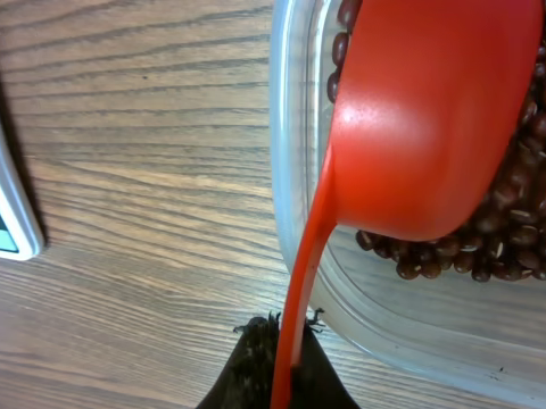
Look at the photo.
Q1. Say the depth of point 240,247. (in inches) Roughly is fine.
A1. That's 7 inches.

Q2. What's the distance from my viewpoint to the red-orange scoop located at 427,126? (in inches) Roughly is fine.
A2. It's 3 inches away.

Q3. how far is it point 240,247 to the red-orange scoop located at 427,126
(in inches) Roughly is fine.
A3. Just about 5 inches.

Q4. Looking at this photo, is point 251,101 or point 331,381 farther from where the picture was taken?
A4. Point 251,101 is deeper.

Q5. Determine the additional camera distance of point 340,350 over point 452,336. (in inches) Roughly is fine.
A5. Roughly 1 inch.

Q6. distance camera point 369,257
(in inches) Roughly is fine.
A6. It's about 6 inches away.

Q7. Can you tell how far point 216,116 is from the camera? (in inches) Roughly is fine.
A7. Roughly 6 inches from the viewpoint.

Q8. Measure the straight-line distance from point 251,101 to point 340,350. (in inches) Roughly is fine.
A8. Looks like 5 inches.

